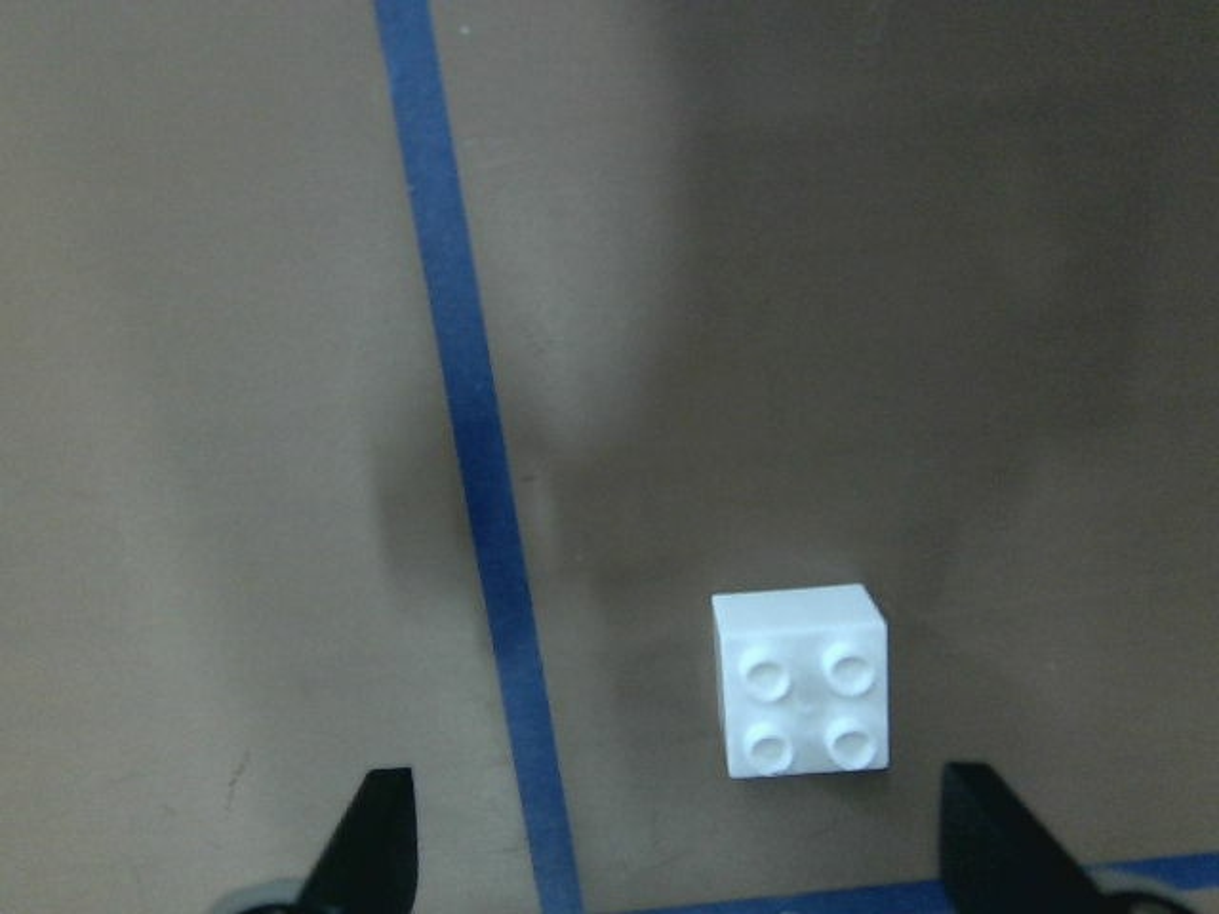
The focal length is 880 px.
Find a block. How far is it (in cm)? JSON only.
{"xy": [800, 678], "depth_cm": 16.7}
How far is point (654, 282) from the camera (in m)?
0.163
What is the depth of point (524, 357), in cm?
16.7
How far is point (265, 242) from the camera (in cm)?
16.3
